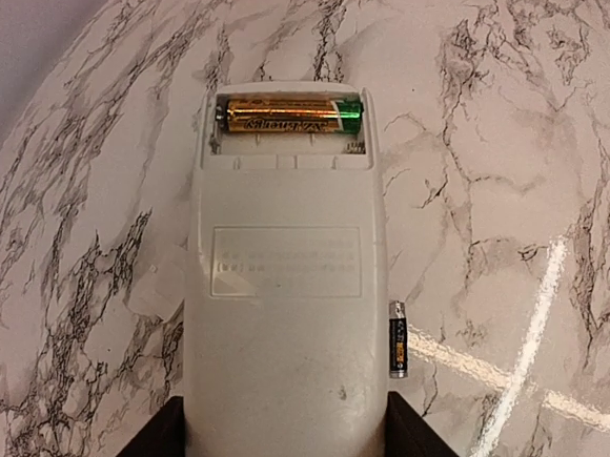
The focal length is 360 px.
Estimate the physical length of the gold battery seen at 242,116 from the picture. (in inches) About 1.8 inches
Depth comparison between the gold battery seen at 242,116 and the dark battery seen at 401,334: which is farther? The dark battery
